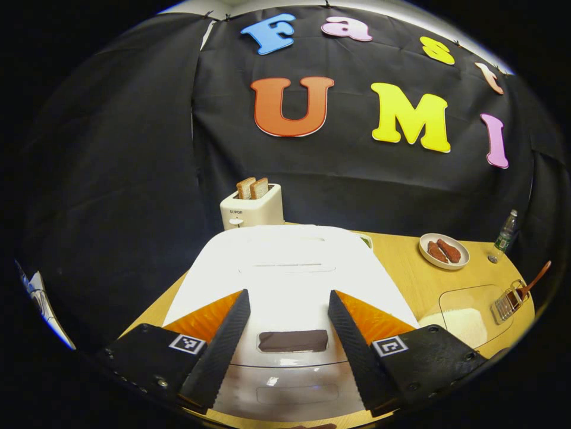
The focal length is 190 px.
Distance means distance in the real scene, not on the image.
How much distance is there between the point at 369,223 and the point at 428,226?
0.968 ft

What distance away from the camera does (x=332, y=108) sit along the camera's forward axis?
0.589m

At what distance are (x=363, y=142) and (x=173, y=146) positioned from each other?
718mm

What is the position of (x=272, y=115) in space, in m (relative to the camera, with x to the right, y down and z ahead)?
(-0.056, -0.432, 0.635)

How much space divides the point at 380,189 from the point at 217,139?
2.294 feet

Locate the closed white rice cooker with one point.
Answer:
[287,268]

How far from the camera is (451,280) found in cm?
31.4

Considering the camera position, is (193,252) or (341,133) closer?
(341,133)

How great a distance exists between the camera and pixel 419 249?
0.466 meters

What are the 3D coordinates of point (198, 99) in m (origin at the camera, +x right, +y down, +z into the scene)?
(-0.390, -0.563, 0.613)

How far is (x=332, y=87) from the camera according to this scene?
0.548m

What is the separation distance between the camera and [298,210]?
0.793 metres

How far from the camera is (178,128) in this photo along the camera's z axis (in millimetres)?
567

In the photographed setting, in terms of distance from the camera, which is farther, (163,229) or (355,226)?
(355,226)

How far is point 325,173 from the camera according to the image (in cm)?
70.5

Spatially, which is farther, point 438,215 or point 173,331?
point 438,215

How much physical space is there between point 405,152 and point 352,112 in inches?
10.72

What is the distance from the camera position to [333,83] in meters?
0.540
